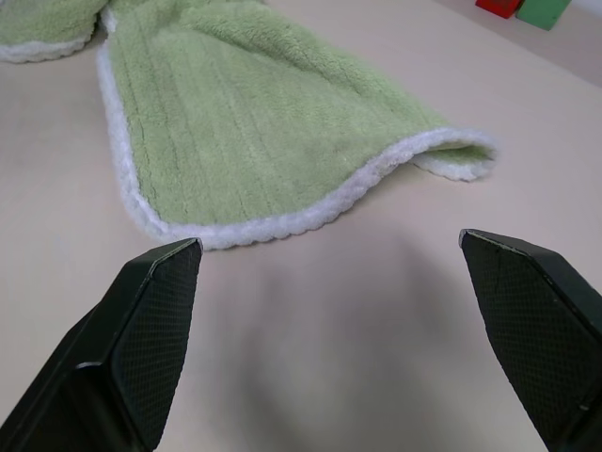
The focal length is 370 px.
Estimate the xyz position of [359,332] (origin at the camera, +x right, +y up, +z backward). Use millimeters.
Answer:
(23, -39, -134)

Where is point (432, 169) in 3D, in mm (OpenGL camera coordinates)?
(70, 29, -191)

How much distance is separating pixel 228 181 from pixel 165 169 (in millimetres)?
29

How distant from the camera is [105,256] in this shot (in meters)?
0.14

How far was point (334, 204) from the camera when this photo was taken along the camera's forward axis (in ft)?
0.55

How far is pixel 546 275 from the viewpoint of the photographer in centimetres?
6.9

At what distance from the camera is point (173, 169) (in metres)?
0.17

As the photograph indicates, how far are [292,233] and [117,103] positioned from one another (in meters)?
0.11

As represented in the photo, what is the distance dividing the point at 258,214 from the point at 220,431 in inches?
3.26

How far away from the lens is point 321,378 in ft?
0.41

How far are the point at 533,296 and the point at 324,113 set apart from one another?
16.0 centimetres

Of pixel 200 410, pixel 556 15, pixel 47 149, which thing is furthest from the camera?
pixel 556 15

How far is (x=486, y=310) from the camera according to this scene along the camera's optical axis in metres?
0.09

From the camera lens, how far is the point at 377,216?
6.63 inches

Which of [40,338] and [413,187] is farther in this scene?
[413,187]

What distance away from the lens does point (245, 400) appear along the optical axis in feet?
0.38

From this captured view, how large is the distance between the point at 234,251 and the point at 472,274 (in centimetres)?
8.8

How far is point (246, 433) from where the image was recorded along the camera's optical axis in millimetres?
111

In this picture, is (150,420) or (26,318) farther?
(26,318)

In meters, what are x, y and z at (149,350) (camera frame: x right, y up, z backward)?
(-0.027, -0.023, -0.067)

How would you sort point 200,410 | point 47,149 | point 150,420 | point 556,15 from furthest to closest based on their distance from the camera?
point 556,15
point 47,149
point 200,410
point 150,420

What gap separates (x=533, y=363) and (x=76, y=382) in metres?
0.08
